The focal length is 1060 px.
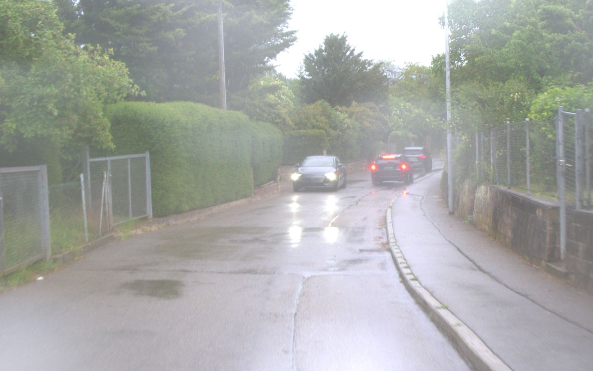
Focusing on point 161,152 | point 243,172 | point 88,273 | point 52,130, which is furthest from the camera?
point 243,172

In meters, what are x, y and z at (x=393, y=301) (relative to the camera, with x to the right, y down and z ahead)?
(1.07, 1.27, 11.36)

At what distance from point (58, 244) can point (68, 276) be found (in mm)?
2152

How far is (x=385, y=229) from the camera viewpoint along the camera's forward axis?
69.3 feet

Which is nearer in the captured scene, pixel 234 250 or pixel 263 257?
pixel 263 257

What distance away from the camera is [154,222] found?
864 inches

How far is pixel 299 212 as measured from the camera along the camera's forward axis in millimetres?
26909

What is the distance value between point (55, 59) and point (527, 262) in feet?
27.2

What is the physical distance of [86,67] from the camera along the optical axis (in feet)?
57.6

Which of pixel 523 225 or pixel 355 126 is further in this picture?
pixel 355 126

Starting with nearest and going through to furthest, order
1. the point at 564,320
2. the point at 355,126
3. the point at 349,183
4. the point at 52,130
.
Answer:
the point at 564,320 < the point at 52,130 < the point at 349,183 < the point at 355,126

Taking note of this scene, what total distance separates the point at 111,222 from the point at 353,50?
5003cm

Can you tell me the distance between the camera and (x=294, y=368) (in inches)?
312

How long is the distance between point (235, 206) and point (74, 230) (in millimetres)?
11965

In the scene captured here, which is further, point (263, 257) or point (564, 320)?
point (263, 257)

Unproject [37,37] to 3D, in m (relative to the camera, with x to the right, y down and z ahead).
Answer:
(-4.40, -2.45, 18.11)

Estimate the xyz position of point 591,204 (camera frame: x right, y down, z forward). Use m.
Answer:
(3.60, 0.27, 12.82)

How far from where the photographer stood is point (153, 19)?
3787 cm

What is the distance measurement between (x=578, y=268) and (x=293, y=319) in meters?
3.39

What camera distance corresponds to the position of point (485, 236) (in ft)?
56.8

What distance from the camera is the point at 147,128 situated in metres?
23.6

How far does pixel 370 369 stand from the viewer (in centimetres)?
775

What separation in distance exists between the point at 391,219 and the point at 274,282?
1180cm
